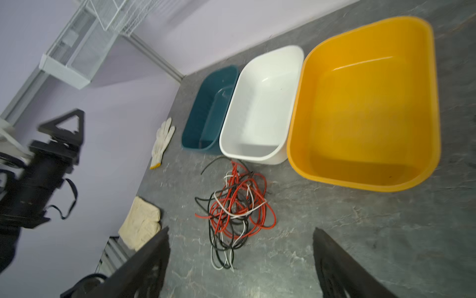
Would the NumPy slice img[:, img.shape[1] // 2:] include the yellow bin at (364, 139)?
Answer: yes
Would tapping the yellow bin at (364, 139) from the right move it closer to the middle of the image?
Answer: yes
